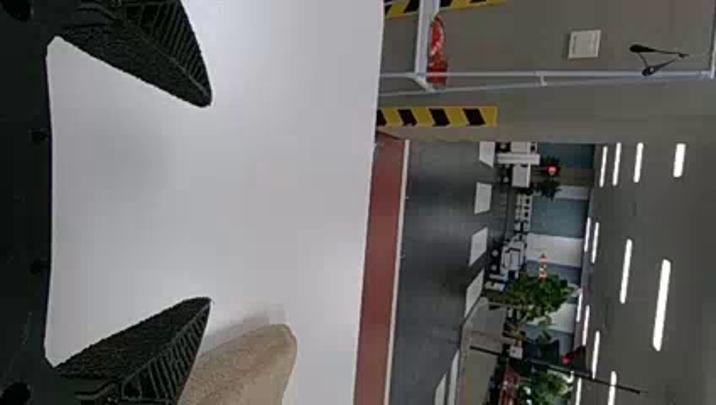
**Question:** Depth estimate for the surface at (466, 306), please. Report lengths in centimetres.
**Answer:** 654.2 cm

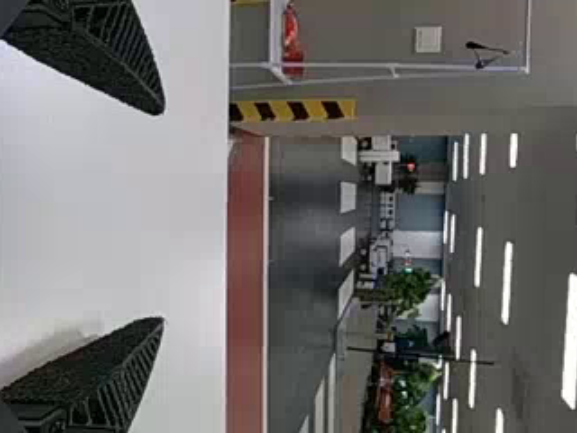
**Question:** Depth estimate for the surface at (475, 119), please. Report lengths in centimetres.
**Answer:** 204.8 cm

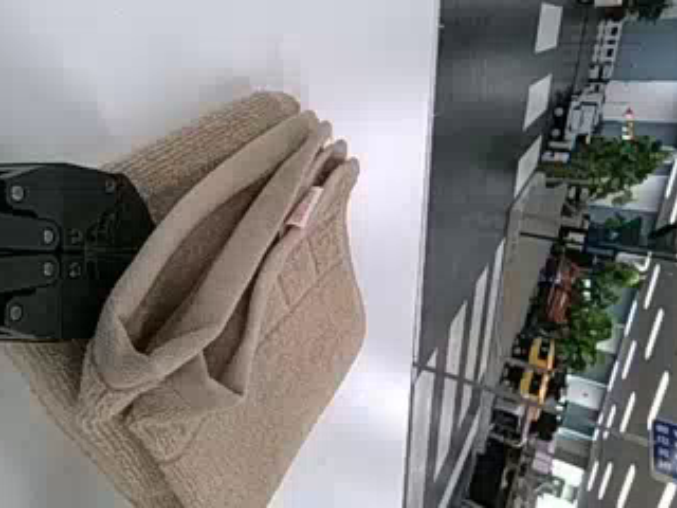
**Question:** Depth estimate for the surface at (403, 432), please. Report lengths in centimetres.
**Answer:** 65.6 cm

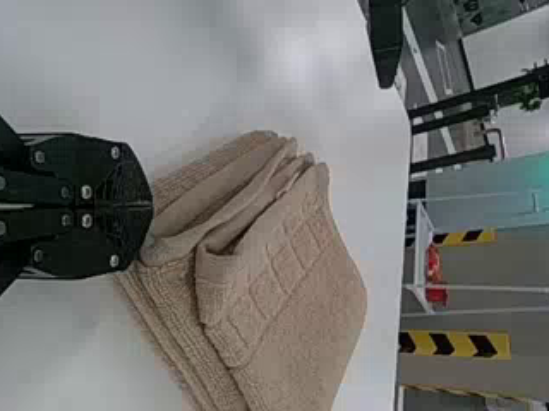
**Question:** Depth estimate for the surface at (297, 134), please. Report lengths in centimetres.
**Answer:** 38.3 cm

